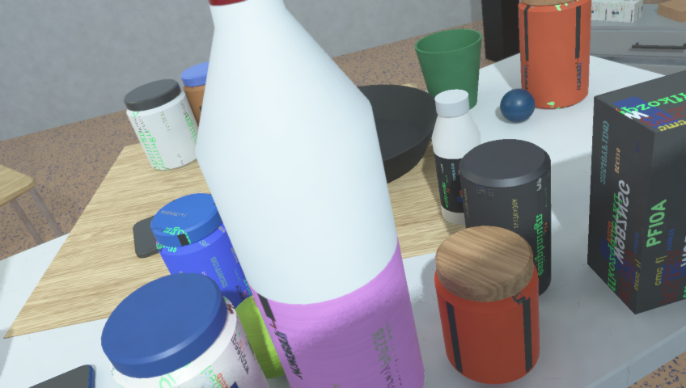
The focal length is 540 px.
(1) What is the distance between the camera and the bottle at (451, 148)?
Solution: approx. 49.3 cm
(2) Depth-wise, the ball at (517, 105) or the can at (511, 195): which comes first?
Solution: the can
(3) I'd like to know the distance between the can at (511, 195) and the point at (245, 17).
Solution: approx. 23.8 cm
(4) Need the farther of the point at (383, 342) and the point at (658, 31) from the camera.
Solution: the point at (658, 31)
(5) How far into the scene is the jar at (489, 304), counting from the camera?
Solution: approx. 34.0 cm
(6) distance from the jar at (489, 304) to the point at (400, 384)?
Solution: approx. 7.6 cm
